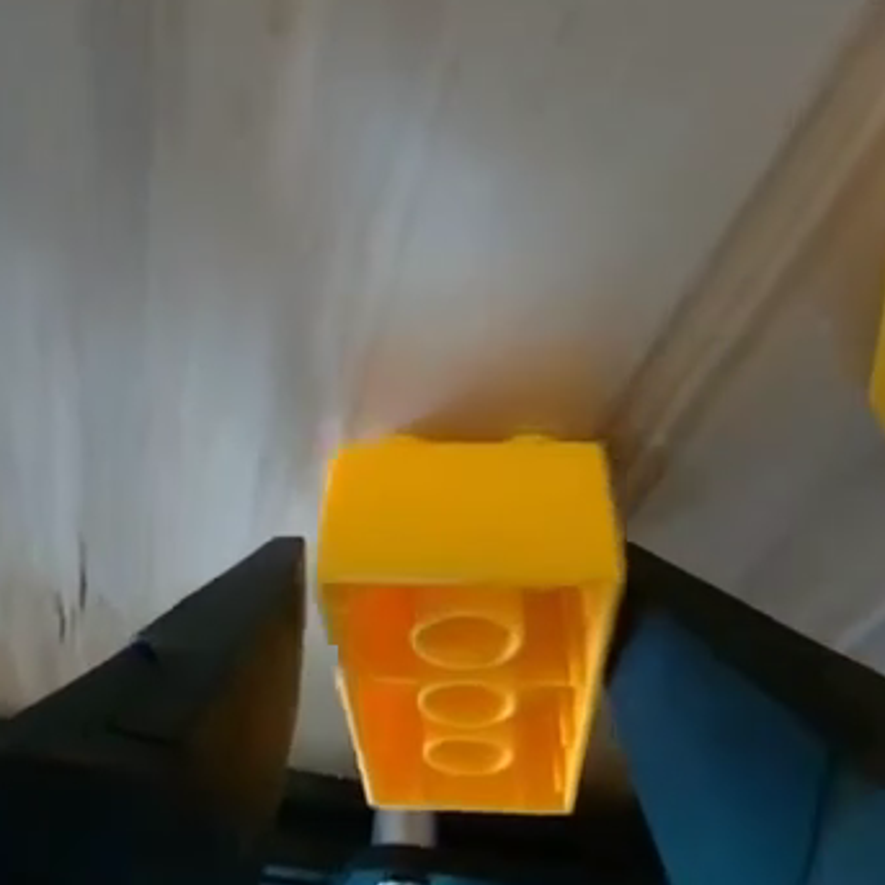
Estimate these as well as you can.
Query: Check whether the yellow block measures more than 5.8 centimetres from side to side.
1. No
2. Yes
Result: 1
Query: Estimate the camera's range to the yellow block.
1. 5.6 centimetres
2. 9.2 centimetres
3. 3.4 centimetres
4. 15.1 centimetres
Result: 2
